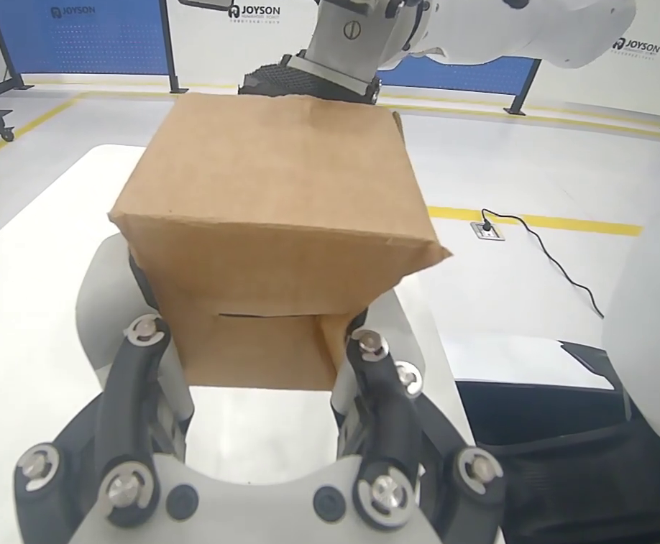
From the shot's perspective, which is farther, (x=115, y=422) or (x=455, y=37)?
(x=455, y=37)

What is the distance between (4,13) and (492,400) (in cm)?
409.0

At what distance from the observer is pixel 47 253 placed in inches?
15.30

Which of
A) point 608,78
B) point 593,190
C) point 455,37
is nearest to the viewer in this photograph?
point 455,37

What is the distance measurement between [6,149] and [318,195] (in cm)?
268.6

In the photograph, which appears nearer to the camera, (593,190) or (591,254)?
(591,254)

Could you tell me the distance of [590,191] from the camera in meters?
2.15

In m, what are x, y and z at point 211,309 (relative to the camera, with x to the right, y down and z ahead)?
(-0.036, 0.012, 0.103)

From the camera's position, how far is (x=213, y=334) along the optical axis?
0.11 meters

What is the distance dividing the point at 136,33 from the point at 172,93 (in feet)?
1.73

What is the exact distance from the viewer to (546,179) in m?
2.20

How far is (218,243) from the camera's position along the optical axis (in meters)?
0.08

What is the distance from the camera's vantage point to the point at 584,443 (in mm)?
646

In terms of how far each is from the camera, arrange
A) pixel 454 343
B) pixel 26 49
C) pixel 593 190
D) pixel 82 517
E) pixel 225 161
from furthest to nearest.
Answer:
pixel 26 49, pixel 593 190, pixel 454 343, pixel 225 161, pixel 82 517

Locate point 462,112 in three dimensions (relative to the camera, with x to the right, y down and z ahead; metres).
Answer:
(1.072, -1.298, 2.964)

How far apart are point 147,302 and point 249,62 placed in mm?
3163

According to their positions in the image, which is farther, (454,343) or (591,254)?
(591,254)

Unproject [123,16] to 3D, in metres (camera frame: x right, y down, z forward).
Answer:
(-1.600, -2.043, 2.331)

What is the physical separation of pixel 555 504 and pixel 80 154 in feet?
7.98

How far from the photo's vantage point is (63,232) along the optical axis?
0.42 metres

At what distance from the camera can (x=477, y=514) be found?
0.07m

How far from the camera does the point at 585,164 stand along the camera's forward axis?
241.2 centimetres

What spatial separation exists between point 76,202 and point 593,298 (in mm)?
1722
